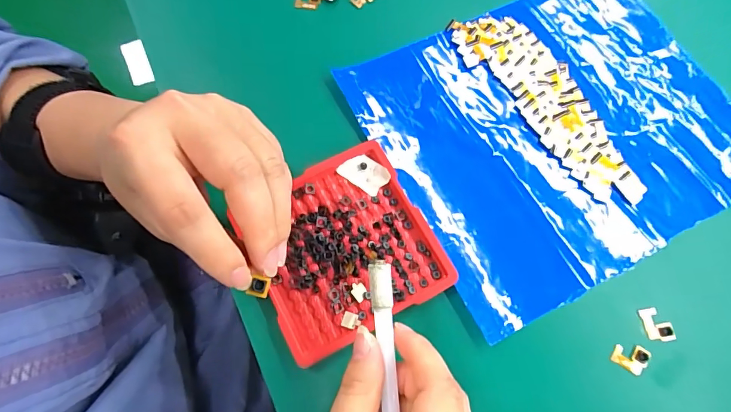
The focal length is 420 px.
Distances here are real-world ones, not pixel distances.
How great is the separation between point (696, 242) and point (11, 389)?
352mm

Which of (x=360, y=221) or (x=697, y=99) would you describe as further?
(x=697, y=99)

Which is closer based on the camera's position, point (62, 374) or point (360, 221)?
point (62, 374)

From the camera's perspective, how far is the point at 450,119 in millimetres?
278

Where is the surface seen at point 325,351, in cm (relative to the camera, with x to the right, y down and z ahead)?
(-2.1, 7.8, 22.4)

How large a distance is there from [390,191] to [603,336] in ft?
0.47

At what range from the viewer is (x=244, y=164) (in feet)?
0.54

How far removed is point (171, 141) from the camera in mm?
164

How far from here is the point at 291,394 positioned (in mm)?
223

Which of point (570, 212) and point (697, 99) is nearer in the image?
point (570, 212)

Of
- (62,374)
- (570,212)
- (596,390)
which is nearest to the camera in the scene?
(62,374)

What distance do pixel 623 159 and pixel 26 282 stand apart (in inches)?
13.22

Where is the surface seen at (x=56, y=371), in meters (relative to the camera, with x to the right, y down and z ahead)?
(-0.136, 0.073, 0.184)

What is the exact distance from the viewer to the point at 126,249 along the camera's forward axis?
28.0 centimetres

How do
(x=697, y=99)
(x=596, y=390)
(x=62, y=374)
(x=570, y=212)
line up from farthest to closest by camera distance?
1. (x=697, y=99)
2. (x=570, y=212)
3. (x=596, y=390)
4. (x=62, y=374)

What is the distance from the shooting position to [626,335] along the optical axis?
232 millimetres

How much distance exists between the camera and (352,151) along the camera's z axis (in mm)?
258

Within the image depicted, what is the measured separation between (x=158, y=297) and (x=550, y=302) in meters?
0.24

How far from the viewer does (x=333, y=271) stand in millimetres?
238

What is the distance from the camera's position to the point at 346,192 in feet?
0.84

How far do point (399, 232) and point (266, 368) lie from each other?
0.11m

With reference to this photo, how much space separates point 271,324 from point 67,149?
0.15m

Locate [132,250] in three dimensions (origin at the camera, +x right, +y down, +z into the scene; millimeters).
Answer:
(-159, 30, 283)
